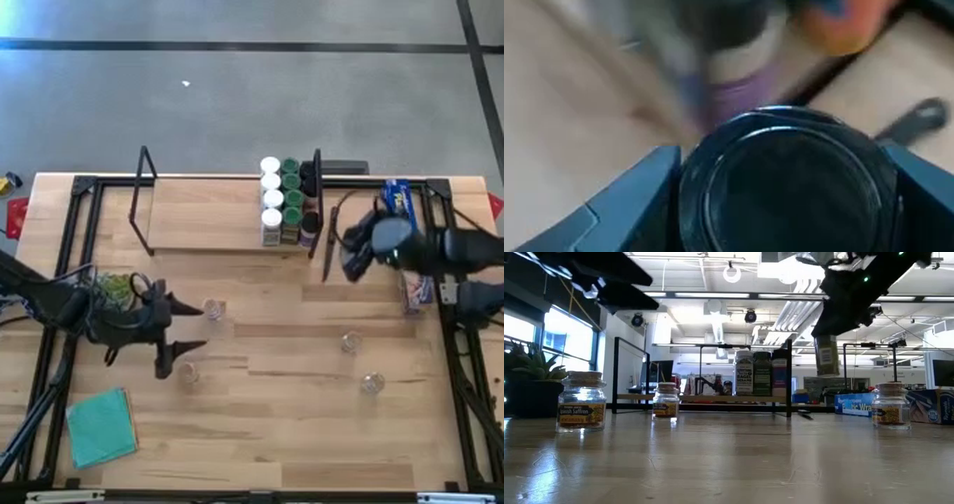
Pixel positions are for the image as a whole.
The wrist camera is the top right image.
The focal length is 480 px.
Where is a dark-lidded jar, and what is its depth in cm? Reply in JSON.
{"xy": [786, 202], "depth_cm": 8.7}
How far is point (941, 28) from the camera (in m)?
0.359
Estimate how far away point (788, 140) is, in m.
0.093
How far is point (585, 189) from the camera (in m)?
0.287
